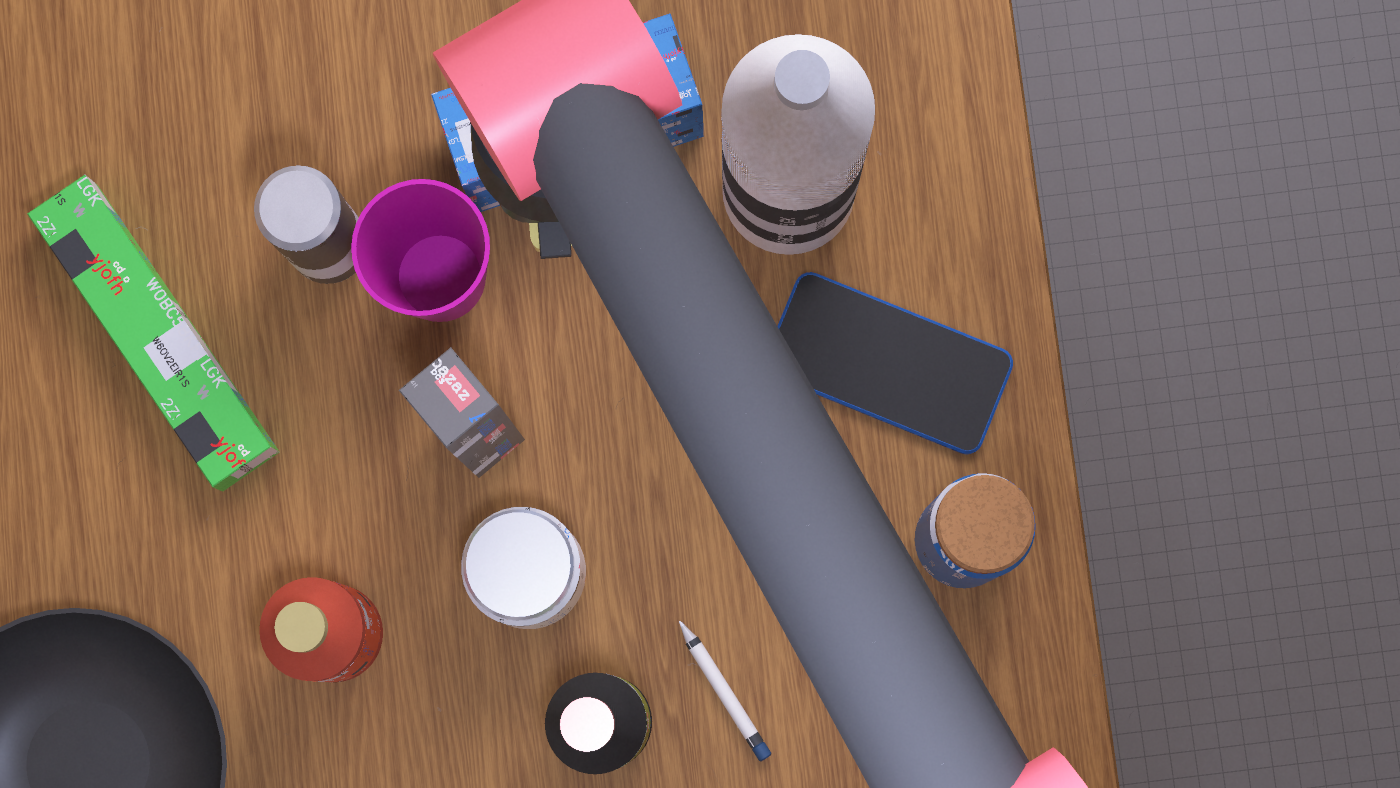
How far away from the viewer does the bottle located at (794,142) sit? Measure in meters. 1.47m
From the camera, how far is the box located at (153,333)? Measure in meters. 1.69m
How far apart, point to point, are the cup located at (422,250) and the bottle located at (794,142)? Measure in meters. 0.35m
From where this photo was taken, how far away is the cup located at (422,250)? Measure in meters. 1.73m
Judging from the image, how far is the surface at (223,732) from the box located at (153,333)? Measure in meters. 0.26m
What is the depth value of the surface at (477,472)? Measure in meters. 1.68m
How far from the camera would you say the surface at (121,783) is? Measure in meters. 1.69m
